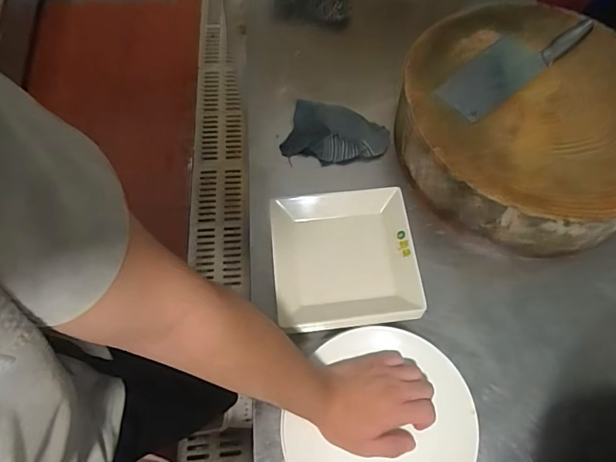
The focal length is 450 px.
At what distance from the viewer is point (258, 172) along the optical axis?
741mm

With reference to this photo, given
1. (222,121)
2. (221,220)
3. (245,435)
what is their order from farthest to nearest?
(222,121) → (221,220) → (245,435)

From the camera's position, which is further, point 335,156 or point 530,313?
point 335,156

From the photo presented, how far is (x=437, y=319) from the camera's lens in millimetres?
594

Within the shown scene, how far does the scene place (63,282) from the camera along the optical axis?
246mm

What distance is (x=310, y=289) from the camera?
595 millimetres

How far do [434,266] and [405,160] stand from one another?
0.17m

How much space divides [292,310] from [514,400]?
0.31 meters

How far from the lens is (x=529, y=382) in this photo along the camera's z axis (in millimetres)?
568

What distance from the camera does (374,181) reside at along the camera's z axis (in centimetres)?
71.0

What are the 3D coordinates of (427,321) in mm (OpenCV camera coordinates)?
(161, 121, 592)

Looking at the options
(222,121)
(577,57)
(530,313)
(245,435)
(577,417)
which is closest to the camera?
(577,417)

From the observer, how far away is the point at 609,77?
0.67 meters

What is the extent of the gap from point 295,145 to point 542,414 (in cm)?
53.0

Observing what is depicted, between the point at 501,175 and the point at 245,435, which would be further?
the point at 245,435

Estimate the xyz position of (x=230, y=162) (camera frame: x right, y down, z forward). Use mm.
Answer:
(-295, -265, 1783)

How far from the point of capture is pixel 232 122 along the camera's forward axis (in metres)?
1.95

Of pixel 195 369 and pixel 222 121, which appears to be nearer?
pixel 195 369

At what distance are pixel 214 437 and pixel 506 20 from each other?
1269 millimetres

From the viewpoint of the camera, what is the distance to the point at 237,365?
366 millimetres

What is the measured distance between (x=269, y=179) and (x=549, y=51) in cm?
48.5

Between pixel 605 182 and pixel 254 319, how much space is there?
1.661ft

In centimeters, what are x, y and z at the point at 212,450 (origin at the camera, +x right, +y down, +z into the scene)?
(-27.0, 62.8, 130.8)
